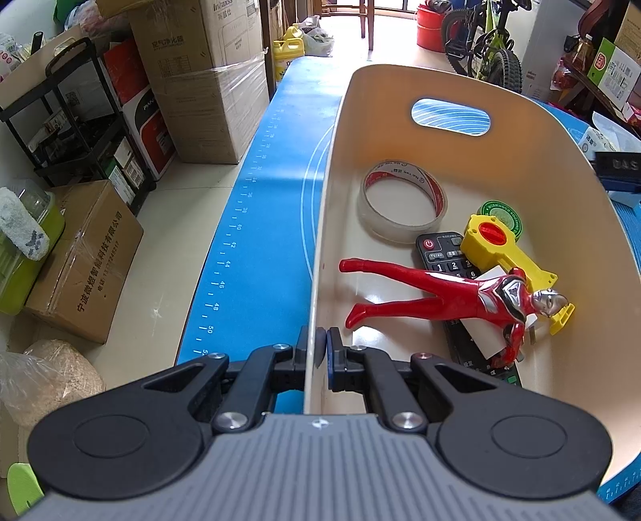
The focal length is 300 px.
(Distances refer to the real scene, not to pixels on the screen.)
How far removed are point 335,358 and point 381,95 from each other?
223mm

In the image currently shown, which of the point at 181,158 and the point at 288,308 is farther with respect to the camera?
the point at 181,158

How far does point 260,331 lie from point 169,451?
0.566ft

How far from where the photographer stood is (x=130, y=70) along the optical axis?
0.608m

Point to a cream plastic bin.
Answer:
(333,168)

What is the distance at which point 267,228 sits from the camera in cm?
26.6

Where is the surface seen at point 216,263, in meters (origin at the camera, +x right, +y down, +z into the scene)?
(-0.090, 0.002, 0.249)

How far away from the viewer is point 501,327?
6.01 inches

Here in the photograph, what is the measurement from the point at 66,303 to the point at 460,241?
2.487 ft

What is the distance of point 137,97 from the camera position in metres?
0.687

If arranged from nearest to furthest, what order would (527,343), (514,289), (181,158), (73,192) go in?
1. (514,289)
2. (527,343)
3. (73,192)
4. (181,158)

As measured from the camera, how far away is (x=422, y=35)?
1540 mm

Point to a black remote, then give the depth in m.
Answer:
[449,256], 0.225 m

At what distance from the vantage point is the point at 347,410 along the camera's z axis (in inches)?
6.77

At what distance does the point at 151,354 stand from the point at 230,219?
1.818ft

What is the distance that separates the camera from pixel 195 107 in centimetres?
76.0

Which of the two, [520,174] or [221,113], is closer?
[520,174]

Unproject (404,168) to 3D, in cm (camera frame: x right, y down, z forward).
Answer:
(8.2, -9.3, 28.0)

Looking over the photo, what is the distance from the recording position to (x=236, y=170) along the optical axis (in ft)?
3.110

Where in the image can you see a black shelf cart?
(71,119)

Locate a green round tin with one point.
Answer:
(503, 215)

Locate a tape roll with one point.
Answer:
(400, 200)
